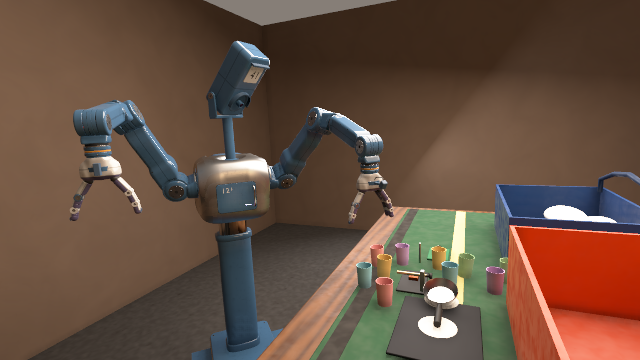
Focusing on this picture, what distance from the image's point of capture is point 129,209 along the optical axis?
2.767 meters

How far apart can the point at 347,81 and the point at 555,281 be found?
3460mm

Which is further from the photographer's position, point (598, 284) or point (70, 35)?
point (70, 35)

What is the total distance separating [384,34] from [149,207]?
3075 millimetres

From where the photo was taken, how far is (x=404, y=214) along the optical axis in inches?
88.32

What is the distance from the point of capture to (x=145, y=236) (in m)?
2.911

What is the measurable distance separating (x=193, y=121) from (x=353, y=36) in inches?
82.81

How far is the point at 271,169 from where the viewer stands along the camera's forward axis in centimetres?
149.8

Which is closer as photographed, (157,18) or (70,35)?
(70,35)

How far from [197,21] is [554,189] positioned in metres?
3.393

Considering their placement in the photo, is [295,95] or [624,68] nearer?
[624,68]

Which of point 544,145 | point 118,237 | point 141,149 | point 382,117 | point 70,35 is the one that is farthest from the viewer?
point 382,117

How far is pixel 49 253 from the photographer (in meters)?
2.241

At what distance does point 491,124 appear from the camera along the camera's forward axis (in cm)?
359.4

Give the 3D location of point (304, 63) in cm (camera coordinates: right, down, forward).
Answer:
(-19.8, -149.0, 431.4)

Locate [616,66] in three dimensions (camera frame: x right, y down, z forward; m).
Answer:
(2.734, -1.046, 3.110)

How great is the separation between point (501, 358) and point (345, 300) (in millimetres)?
516

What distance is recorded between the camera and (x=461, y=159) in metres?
3.770

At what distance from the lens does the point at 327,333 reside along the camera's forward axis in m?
1.014

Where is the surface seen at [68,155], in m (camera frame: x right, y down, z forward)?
(-1.740, -0.170, 2.334)

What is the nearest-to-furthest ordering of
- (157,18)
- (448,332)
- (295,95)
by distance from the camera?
(448,332)
(157,18)
(295,95)

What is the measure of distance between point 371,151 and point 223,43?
130.55 inches

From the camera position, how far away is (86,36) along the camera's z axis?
7.961 ft
